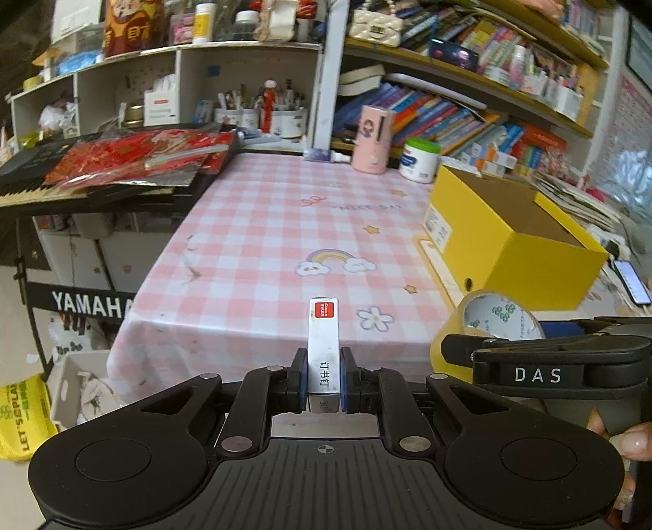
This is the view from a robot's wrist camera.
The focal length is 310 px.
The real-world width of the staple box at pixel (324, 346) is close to 1.4 centimeters.
